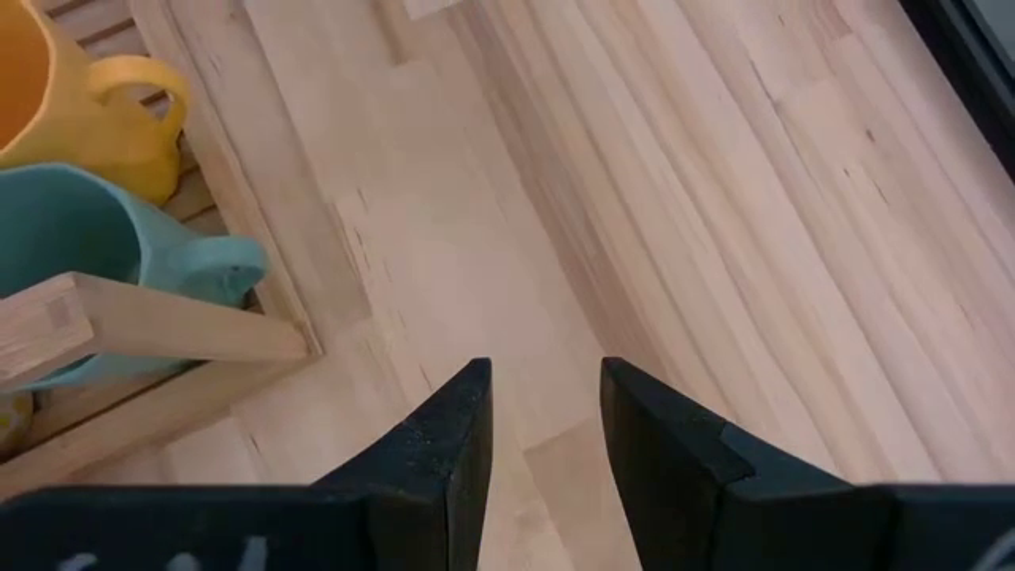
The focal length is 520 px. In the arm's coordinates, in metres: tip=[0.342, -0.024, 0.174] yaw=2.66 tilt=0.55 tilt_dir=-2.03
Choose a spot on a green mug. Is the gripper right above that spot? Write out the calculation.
Green mug: pixel (95, 238)
Where the gripper would land: (529, 386)
Error right in the picture ~ -0.201 m
Error up in the picture ~ 0.065 m
Picture right, in the arm's axes = (cos(yaw), sin(yaw)) = (cos(2.66), sin(2.66)) = (-0.886, 0.463)
Picture up, in the arm's axes = (-sin(yaw), cos(yaw)) = (-0.463, -0.886)
Move = error right * picture right + error up * picture up = -0.201 * (-0.886, 0.463) + 0.065 * (-0.463, -0.886) = (0.148, -0.151) m
New position = tip + move = (0.342, -0.024) + (0.148, -0.151) = (0.490, -0.175) m
Length of the move = sqrt(0.148**2 + (-0.151)**2) = 0.211 m
Lined up (within 0.02 m)? 0.211 >= 0.02, so no
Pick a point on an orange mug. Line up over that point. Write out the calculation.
Orange mug: pixel (64, 111)
Where the gripper would land: (529, 386)
Error right in the picture ~ -0.197 m
Error up in the picture ~ 0.111 m
Picture right, in the arm's axes = (cos(yaw), sin(yaw)) = (cos(2.66), sin(2.66)) = (-0.886, 0.463)
Picture up, in the arm's axes = (-sin(yaw), cos(yaw)) = (-0.463, -0.886)
Move = error right * picture right + error up * picture up = -0.197 * (-0.886, 0.463) + 0.111 * (-0.463, -0.886) = (0.123, -0.190) m
New position = tip + move = (0.342, -0.024) + (0.123, -0.190) = (0.465, -0.214) m
Length of the move = sqrt(0.123**2 + (-0.190)**2) = 0.226 m
Lined up before the move (within 0.02 m)? 0.226 >= 0.02, so no
